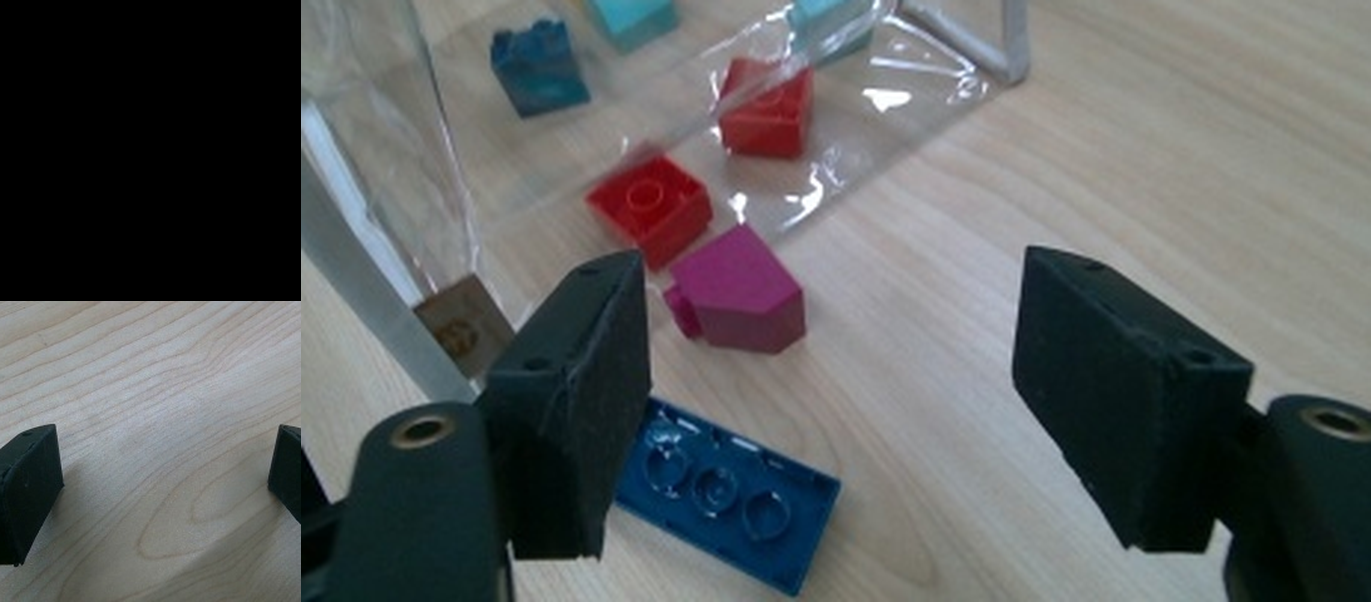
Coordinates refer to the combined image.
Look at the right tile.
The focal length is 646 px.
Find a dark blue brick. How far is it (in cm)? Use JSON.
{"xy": [539, 67], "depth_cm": 26.1}
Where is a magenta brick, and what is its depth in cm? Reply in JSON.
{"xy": [739, 298], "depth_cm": 19.0}
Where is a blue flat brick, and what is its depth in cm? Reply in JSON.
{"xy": [728, 494], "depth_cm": 17.7}
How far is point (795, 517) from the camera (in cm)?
17.4
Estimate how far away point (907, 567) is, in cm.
17.6
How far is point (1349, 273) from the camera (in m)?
0.21
